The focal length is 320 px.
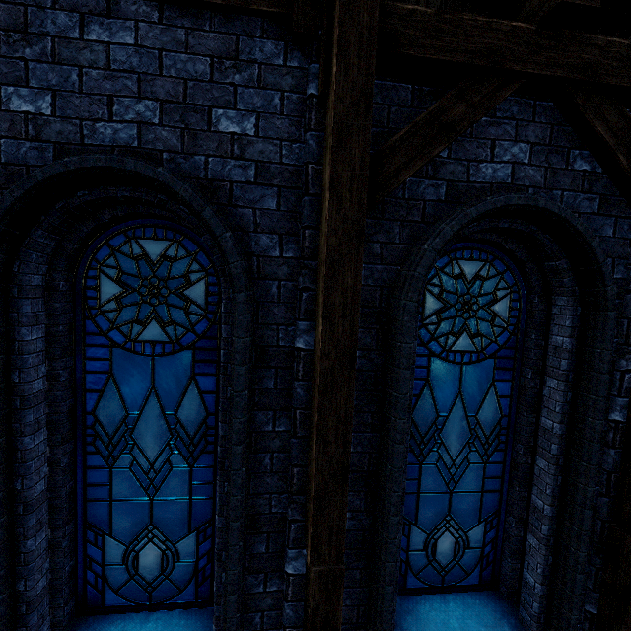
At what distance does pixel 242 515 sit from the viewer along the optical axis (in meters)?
2.42

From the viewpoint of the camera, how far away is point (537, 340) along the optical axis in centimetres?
316

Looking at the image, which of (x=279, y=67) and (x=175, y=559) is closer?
(x=279, y=67)

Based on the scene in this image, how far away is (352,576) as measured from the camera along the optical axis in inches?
111

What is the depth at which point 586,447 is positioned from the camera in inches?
107

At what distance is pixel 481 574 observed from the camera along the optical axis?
345 centimetres

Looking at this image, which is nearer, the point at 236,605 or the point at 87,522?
the point at 236,605

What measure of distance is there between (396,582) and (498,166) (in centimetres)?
374

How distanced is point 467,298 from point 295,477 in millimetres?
2338

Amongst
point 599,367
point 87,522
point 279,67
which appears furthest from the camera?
point 87,522

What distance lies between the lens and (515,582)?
3.37 m

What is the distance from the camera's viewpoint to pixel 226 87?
2.38 m

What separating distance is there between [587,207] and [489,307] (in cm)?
115

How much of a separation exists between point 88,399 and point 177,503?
4.19 feet

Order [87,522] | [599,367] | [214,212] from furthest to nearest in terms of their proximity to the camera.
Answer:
1. [87,522]
2. [599,367]
3. [214,212]

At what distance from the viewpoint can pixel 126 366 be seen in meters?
2.85

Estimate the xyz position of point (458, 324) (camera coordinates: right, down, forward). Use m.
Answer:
(1.44, 0.09, 3.17)

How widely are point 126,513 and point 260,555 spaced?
134 centimetres

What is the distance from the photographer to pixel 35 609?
251cm

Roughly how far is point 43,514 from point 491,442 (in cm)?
414

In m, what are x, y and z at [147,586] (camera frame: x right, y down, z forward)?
(-1.62, 2.61, 3.04)

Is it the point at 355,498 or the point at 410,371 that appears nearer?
the point at 410,371

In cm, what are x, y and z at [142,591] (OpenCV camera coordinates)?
(-167, 265, 304)
